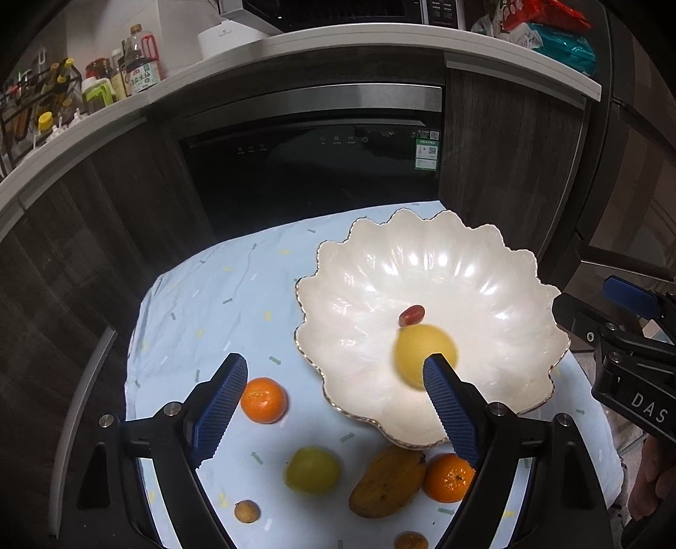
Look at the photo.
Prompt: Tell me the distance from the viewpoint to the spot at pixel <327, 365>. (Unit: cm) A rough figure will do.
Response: 22 cm.

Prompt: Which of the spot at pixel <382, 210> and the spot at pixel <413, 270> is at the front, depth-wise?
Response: The spot at pixel <413, 270>.

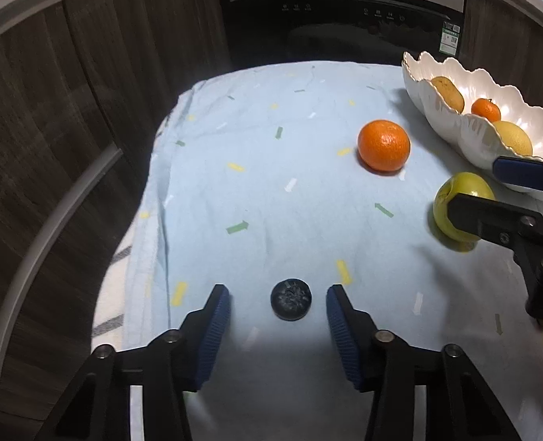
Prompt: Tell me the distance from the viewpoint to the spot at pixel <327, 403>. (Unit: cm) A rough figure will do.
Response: 9 cm.

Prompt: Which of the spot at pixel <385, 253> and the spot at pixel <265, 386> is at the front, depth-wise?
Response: The spot at pixel <265, 386>.

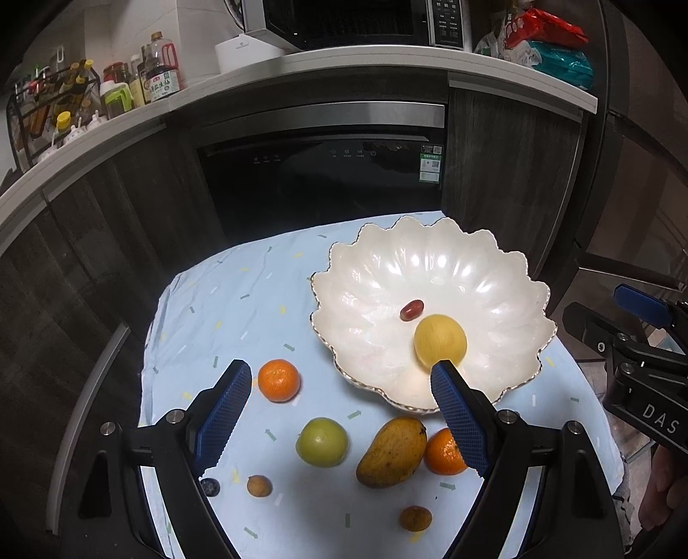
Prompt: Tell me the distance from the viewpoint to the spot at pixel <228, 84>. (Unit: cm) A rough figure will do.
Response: 38 cm.

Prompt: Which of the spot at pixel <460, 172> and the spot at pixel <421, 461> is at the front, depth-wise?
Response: The spot at pixel <421, 461>.

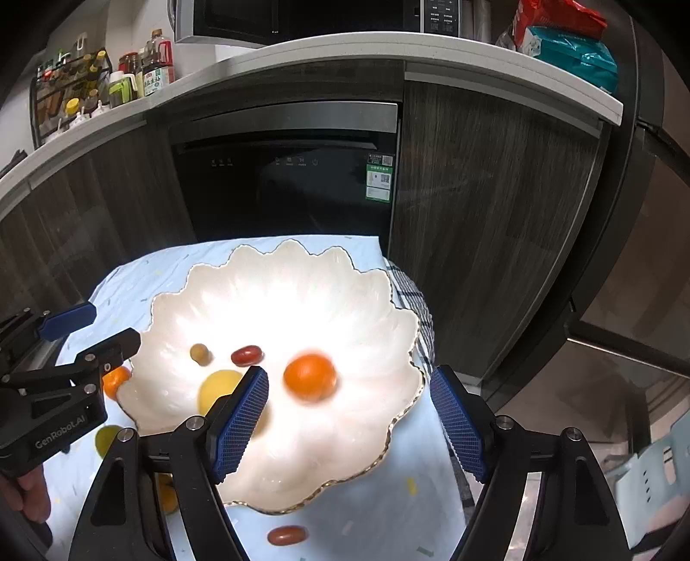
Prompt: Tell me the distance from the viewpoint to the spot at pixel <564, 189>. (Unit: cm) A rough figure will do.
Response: 29 cm.

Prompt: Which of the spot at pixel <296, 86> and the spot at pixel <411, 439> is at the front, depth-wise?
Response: The spot at pixel <411, 439>.

